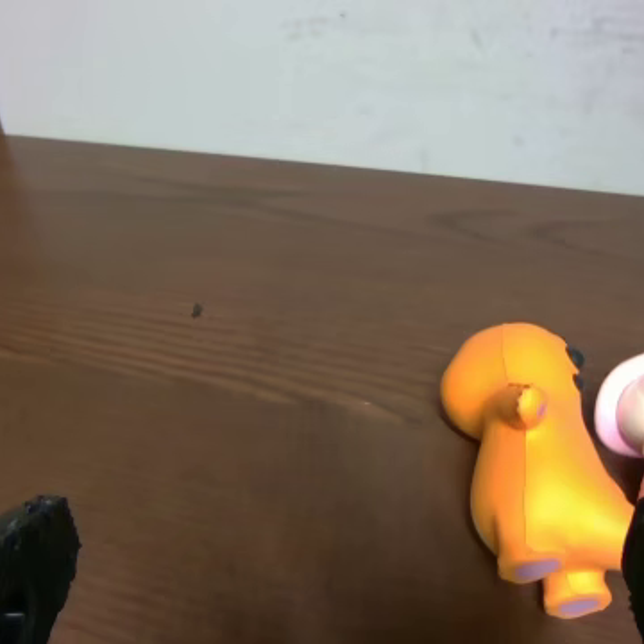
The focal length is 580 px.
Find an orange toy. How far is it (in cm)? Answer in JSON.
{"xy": [553, 510], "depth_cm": 22.3}
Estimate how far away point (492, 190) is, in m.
0.577
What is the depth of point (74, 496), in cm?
28.3
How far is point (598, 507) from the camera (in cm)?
22.4
